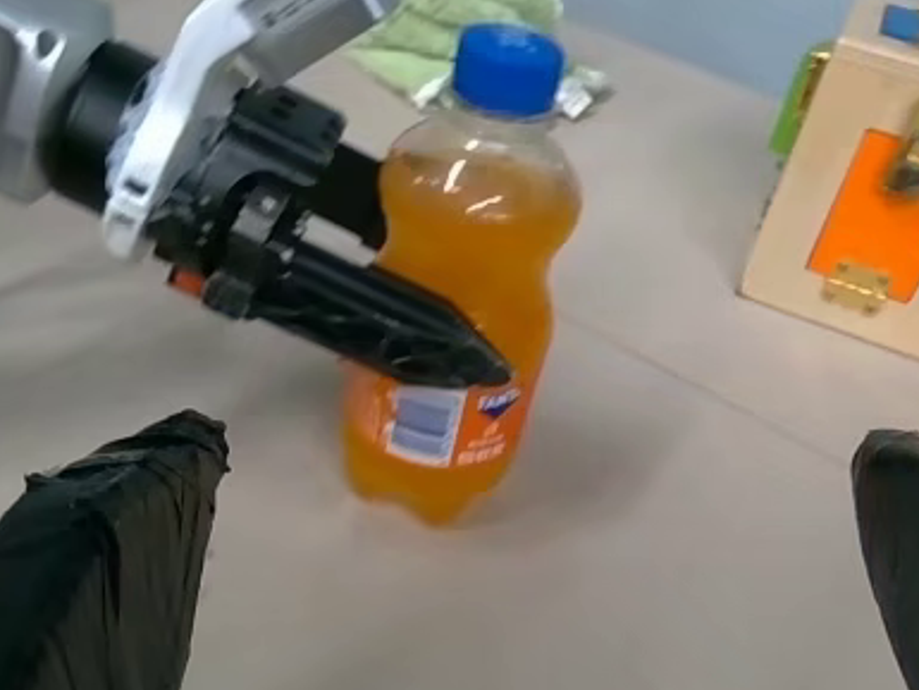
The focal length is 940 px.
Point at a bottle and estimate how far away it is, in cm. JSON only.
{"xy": [478, 185], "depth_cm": 23.7}
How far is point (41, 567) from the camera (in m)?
0.07
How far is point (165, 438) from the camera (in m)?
0.09
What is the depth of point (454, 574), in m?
0.27
